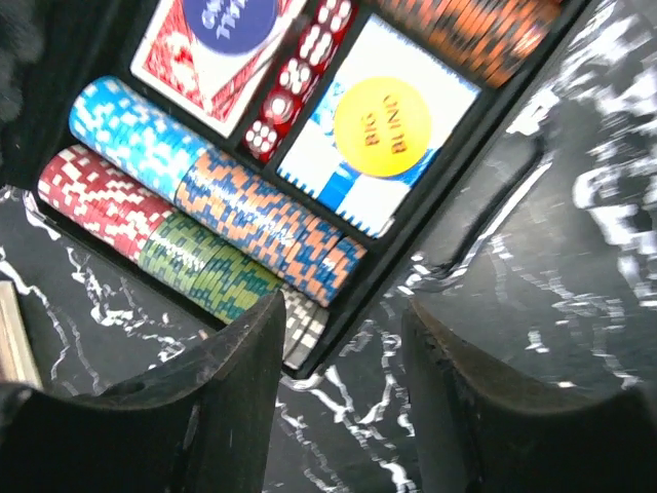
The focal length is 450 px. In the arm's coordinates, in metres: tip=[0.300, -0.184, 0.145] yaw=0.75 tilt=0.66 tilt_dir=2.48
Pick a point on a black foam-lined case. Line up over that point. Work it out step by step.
Black foam-lined case: at (14, 53)
Going straight down, the gripper lands at: (364, 242)
Error right in the image ≈ -0.174 m
Error up in the image ≈ 0.096 m
Image right, in the arm's axes = (cos(yaw), sin(yaw)) = (cos(0.75), sin(0.75)) = (0.732, 0.682)
Image up, in the arm's axes = (-sin(yaw), cos(yaw)) = (-0.682, 0.732)
Move = error right * image right + error up * image up = -0.174 * (0.732, 0.682) + 0.096 * (-0.682, 0.732) = (-0.193, -0.048) m
Goal = tip + move = (0.300, -0.184) + (-0.193, -0.048) = (0.107, -0.232) m
Distance to move = sqrt((-0.193)^2 + (-0.048)^2) = 0.199 m
Lined up before the move (within 0.02 m)? 0.199 >= 0.02, so no
